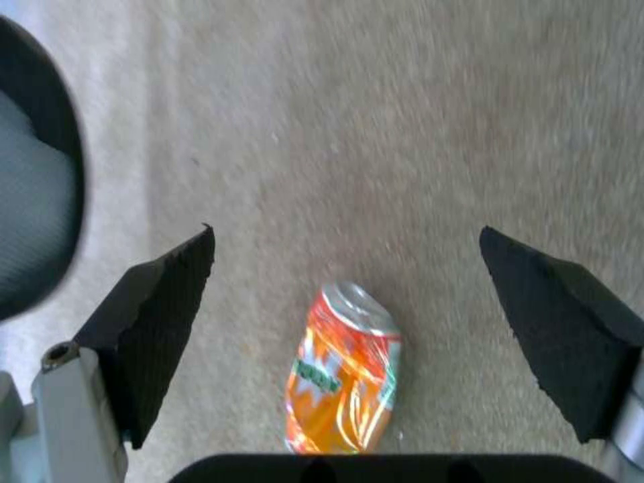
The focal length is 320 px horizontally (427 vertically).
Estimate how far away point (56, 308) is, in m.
0.502
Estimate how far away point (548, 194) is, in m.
0.195
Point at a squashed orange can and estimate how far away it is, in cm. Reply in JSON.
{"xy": [341, 384], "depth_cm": 20.6}
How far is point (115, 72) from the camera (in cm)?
43.9
